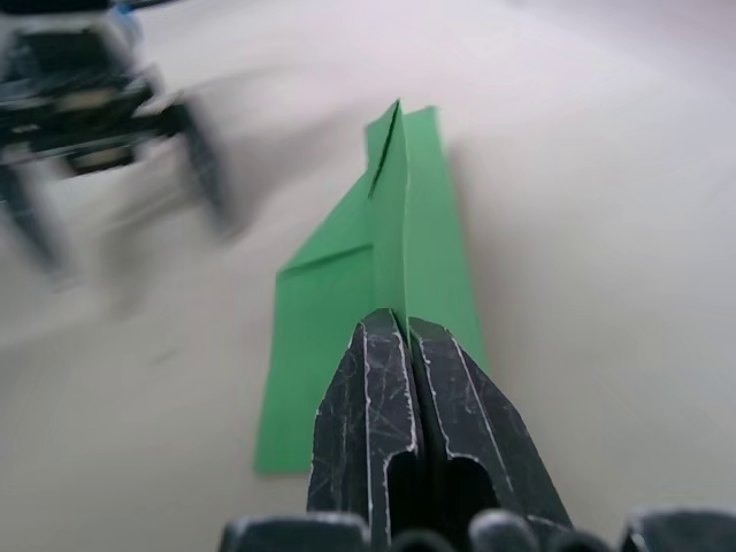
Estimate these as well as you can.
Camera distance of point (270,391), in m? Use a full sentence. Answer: The range from the camera to point (270,391) is 0.144 m.
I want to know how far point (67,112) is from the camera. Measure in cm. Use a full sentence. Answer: Point (67,112) has a depth from the camera of 18.2 cm.
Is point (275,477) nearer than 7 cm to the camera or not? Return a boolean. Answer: False
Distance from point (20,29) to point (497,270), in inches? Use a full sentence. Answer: The segment joining point (497,270) and point (20,29) has a length of 8.0 in.
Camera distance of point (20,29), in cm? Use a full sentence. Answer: Point (20,29) sits 17.6 cm from the camera.
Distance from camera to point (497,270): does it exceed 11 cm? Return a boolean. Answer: True
